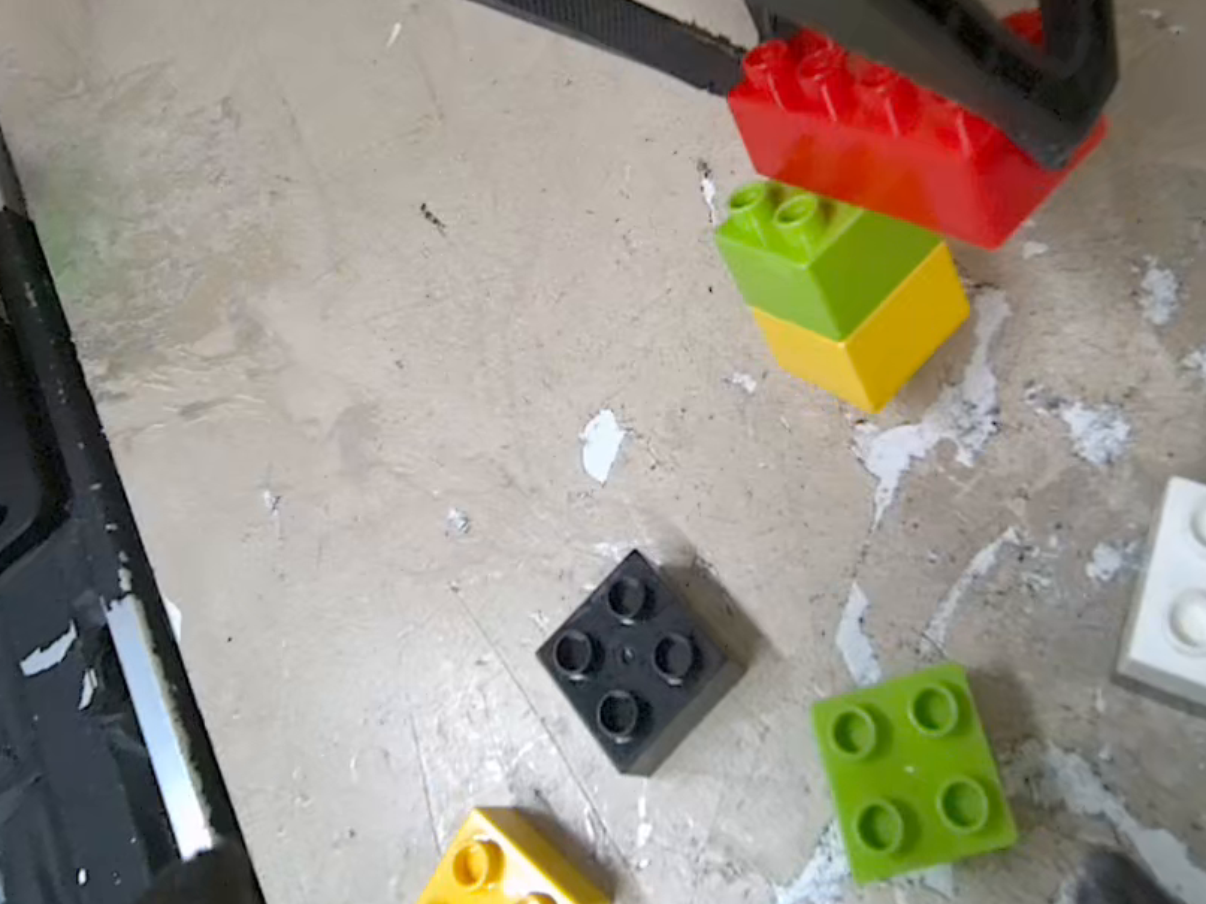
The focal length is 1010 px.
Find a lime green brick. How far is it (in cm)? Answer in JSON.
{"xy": [821, 257], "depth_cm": 19.0}
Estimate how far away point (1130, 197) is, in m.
0.242
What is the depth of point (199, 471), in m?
0.300
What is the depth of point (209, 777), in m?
0.264
